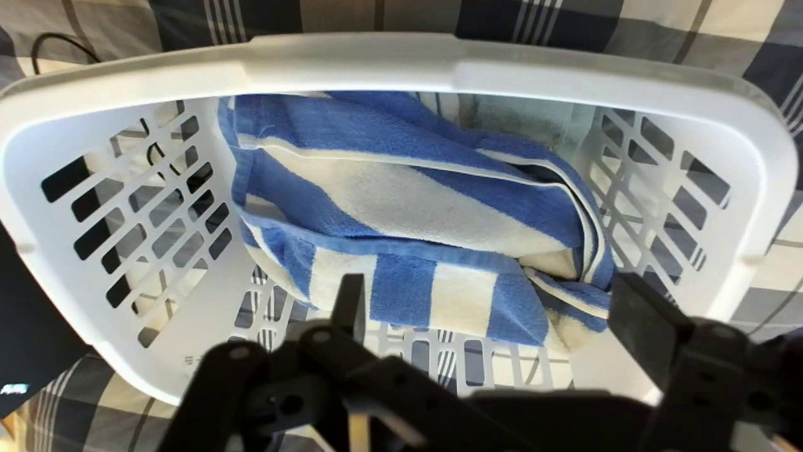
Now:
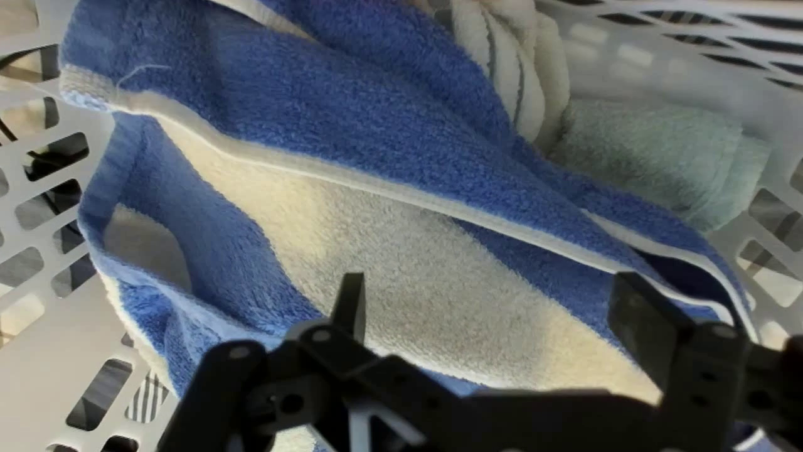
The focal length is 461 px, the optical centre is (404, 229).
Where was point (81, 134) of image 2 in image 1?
[208, 163]
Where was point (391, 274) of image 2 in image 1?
[385, 197]
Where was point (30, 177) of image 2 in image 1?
[191, 192]
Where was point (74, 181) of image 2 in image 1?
[209, 190]
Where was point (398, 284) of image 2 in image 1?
[389, 201]
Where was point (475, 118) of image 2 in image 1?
[410, 117]
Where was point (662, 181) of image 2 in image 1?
[536, 123]
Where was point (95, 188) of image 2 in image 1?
[234, 187]
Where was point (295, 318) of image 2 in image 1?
[345, 225]
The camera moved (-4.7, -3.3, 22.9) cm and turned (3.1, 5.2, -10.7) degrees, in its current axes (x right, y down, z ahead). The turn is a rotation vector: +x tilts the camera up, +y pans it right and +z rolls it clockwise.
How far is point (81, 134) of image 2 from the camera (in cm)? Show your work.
In image 1: (208, 163)
Lens distortion: small
Corrected for the turn = (208, 163) rotated by (-3.1, -5.2, 10.7) degrees = (173, 146)
Parallax in x = 173 - 81 = 92 px
Pixels from centre = 173 - 404 = -231 px
Depth = (focal length * move right - pixels from centre * move ahead) / parallax = (461 * (-4.7) - (-231) * 22.9) / 92 = (-2166.7 - (-5289.9)) / 92 = 3123.2 / 92 = 33.9 cm
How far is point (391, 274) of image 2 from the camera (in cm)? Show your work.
In image 1: (385, 197)
Lens distortion: small
Corrected for the turn = (385, 197) rotated by (-3.1, -5.2, 10.7) degrees = (347, 215)
Parallax in y = 215 - 274 = -59 px
Pixels from centre = 215 - 229 = -14 px
Depth = (focal length * move down - pixels from centre * move ahead) / parallax = (461 * (-3.3) - (-14) * 22.9) / (-59) = (-1521.3 - (-320.6)) / (-59) = -1200.7 / (-59) = 20.4 cm
